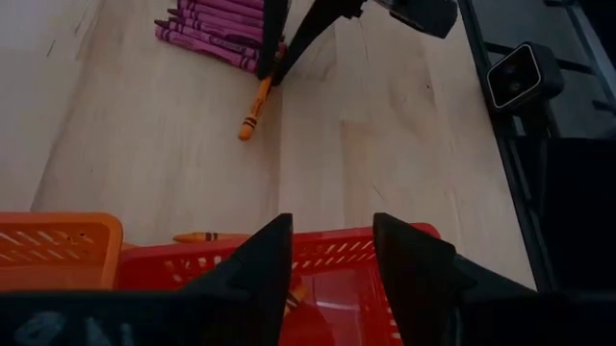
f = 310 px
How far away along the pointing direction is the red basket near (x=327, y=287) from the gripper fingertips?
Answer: 6.3 centimeters
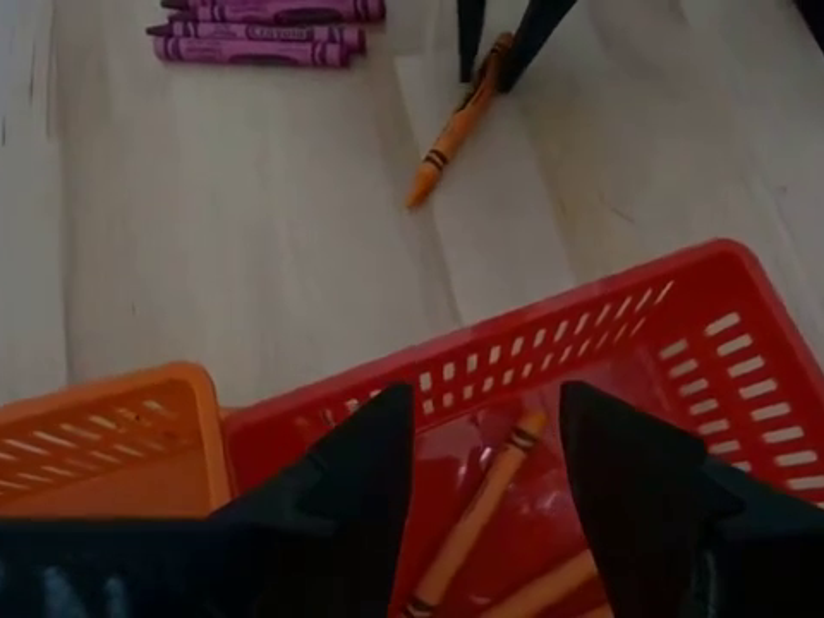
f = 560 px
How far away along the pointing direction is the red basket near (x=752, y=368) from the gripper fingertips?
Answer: 5.2 centimeters
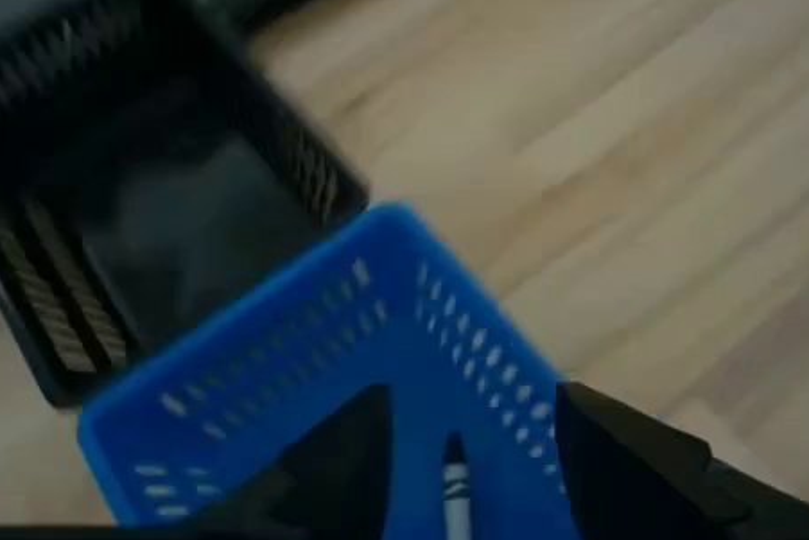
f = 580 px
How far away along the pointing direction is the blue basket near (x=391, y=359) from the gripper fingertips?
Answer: 10.1 centimeters
